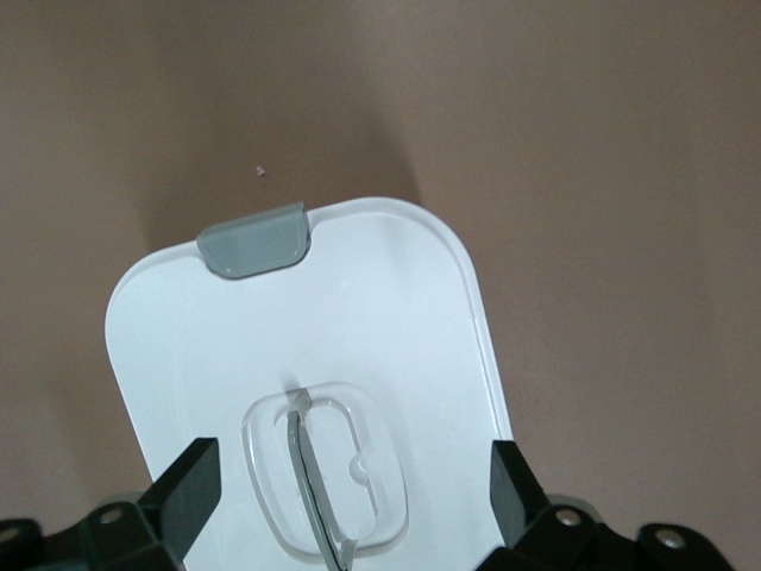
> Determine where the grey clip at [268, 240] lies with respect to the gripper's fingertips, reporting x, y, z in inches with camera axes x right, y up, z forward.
-2.1, 3.5, 3.6
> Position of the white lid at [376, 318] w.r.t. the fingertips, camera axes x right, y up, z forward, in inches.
0.2, 1.8, 4.0
